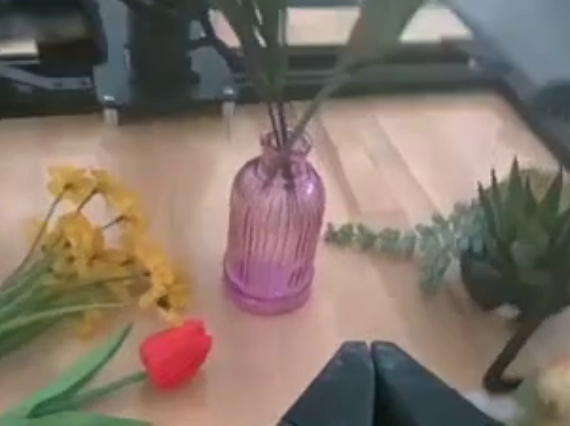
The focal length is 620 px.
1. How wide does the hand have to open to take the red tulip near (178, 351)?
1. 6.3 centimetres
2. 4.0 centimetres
2. 4.0 centimetres
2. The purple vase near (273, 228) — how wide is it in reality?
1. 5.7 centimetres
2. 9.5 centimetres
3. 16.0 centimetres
1. 5.7 centimetres
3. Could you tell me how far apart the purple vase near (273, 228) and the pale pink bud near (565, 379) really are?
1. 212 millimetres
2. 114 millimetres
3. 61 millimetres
1. 212 millimetres
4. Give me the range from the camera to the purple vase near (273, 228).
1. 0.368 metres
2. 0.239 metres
1. 0.368 metres
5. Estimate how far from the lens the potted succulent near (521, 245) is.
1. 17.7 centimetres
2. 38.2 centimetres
2. 38.2 centimetres
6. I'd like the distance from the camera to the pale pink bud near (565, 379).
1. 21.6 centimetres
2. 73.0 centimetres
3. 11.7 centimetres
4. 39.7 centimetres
4. 39.7 centimetres
